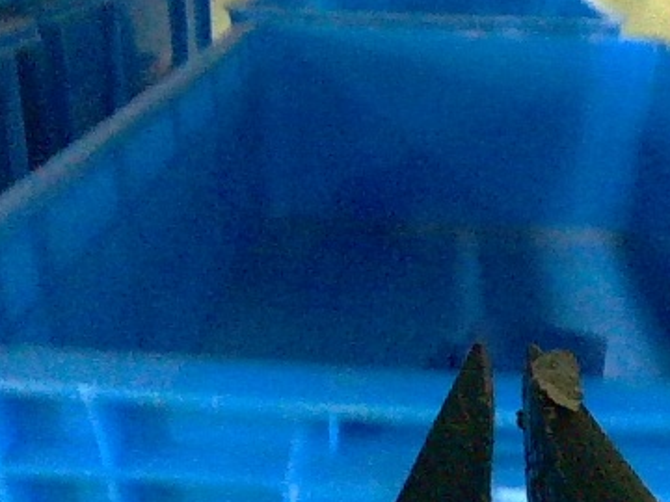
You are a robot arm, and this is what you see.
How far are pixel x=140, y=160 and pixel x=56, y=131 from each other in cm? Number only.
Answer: 30.8
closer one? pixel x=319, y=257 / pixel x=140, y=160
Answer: pixel x=140, y=160
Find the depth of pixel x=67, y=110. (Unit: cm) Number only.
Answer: 61.4
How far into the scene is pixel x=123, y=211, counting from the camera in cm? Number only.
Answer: 32.0
